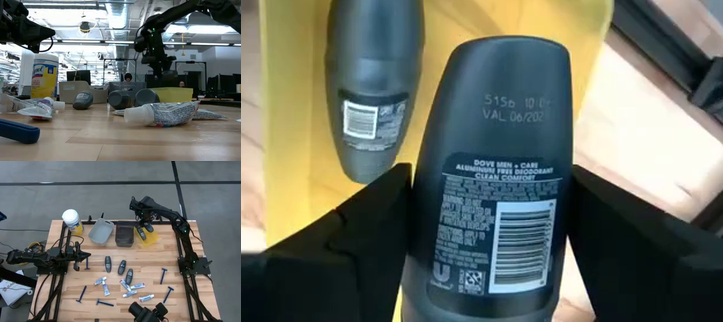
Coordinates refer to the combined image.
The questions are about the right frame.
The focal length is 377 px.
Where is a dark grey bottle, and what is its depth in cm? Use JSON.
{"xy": [493, 172], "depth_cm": 7.7}
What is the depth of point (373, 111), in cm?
15.1
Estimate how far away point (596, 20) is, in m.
0.145
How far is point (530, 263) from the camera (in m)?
0.078
